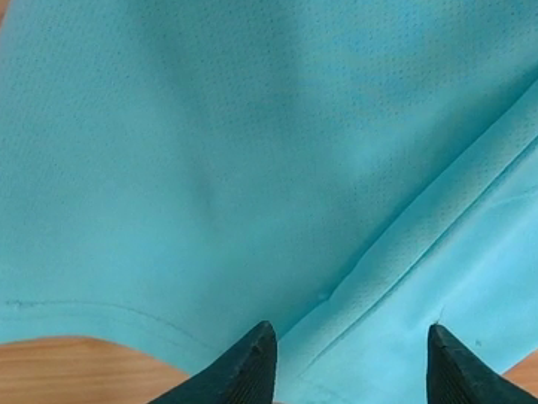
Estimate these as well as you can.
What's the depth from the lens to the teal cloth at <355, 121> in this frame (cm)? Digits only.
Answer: 15.8
